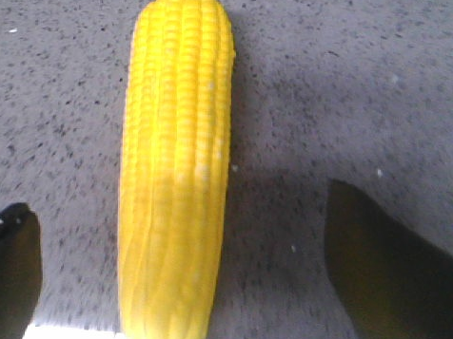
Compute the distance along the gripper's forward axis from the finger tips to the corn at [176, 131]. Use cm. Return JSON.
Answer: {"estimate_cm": 8.7}
